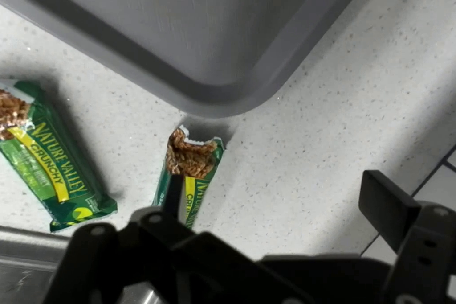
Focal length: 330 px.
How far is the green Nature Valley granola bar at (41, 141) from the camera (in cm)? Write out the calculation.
True size ≈ 4.3 cm
Endpoints: (11, 164), (63, 126)
Size in pixels = √((63 − 11)² + (164 − 126)²) = 64 px
Distance from the camera = focal length × true size ÷ size in pixels = 330 × 4.3 ÷ 64 = 22.2 cm
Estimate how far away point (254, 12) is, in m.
0.22
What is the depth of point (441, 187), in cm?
34.4
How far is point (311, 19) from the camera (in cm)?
22.2
